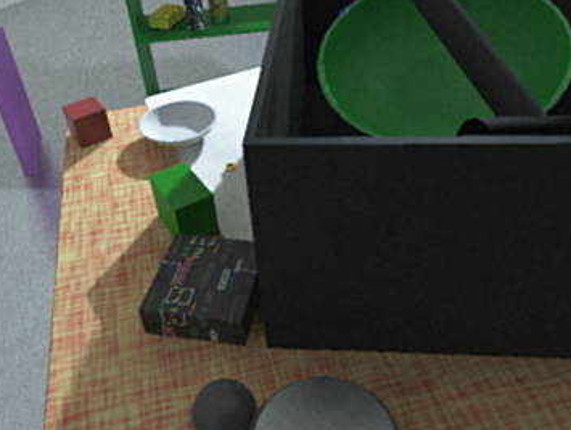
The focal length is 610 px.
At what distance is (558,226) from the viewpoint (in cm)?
33.9

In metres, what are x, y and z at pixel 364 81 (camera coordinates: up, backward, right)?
(0.108, -0.492, 0.064)

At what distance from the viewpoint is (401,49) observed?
19.95 inches

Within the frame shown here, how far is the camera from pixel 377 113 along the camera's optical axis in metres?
0.475

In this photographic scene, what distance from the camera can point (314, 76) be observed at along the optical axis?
0.702 metres

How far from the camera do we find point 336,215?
0.347 meters

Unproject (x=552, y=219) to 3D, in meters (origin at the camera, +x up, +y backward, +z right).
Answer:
(-0.002, -0.336, 0.145)

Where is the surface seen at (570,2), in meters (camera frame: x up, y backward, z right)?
(0.191, -0.546, 0.256)

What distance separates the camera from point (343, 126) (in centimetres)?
63.7

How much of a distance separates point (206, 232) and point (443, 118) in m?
0.212

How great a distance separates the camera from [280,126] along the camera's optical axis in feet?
1.475

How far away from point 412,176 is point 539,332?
0.151 meters

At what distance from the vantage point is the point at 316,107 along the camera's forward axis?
26.40 inches

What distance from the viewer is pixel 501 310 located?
15.18 inches
